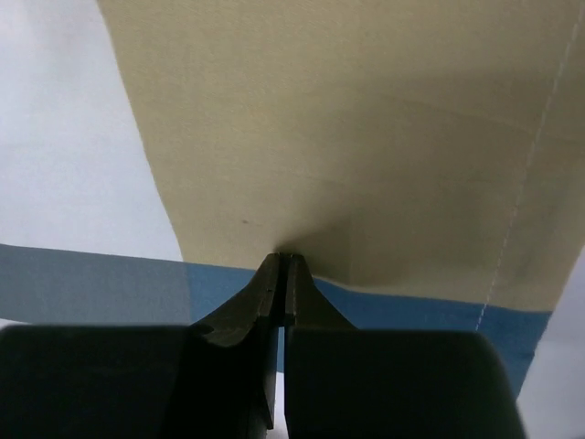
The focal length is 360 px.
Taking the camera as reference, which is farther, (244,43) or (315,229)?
(315,229)

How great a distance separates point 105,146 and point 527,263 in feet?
0.519

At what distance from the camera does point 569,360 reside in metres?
0.142

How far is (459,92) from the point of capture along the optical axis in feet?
0.327

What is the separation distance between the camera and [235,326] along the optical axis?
77 mm

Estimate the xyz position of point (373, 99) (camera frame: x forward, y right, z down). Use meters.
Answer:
(0.106, 0.022, -0.035)

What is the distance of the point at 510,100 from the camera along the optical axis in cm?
9.8

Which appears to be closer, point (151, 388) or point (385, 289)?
point (151, 388)

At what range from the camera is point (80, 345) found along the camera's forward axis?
3.3cm

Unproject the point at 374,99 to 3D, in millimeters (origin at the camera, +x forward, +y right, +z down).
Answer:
(106, 22, -35)

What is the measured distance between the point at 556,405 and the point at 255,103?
0.591 ft

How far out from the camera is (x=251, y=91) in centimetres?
11.2

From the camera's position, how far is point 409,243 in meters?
0.128

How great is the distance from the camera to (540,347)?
0.464ft

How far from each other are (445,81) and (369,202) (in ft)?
0.145

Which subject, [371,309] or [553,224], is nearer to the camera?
[553,224]

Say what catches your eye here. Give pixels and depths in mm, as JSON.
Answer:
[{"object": "placemat", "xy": [366, 137], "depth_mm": 113}]

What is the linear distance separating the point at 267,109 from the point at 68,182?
93 mm
